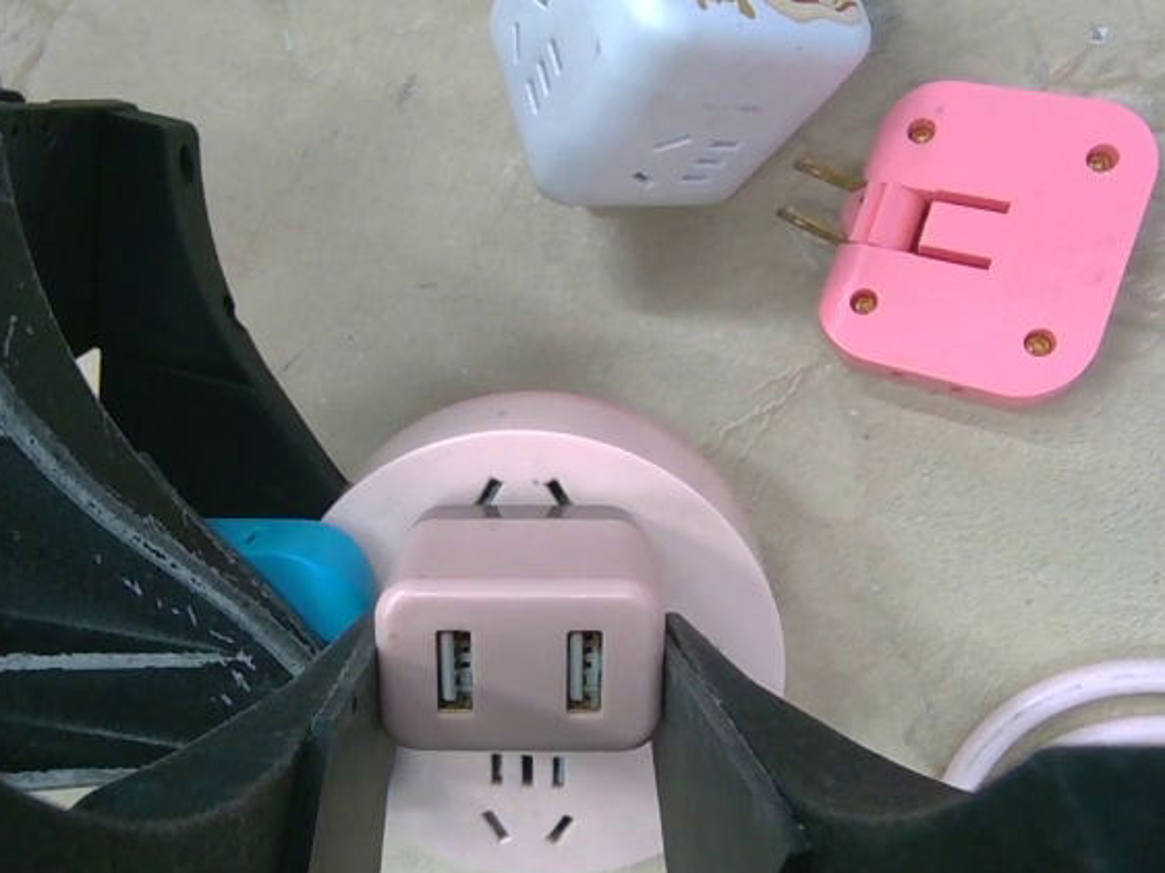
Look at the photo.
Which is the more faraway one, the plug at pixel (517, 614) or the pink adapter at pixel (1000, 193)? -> The pink adapter.
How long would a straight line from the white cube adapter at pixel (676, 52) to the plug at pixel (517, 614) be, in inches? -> 4.2 inches.
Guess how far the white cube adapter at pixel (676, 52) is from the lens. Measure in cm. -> 16.2 centimetres.
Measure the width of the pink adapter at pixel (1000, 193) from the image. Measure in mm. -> 56 millimetres.
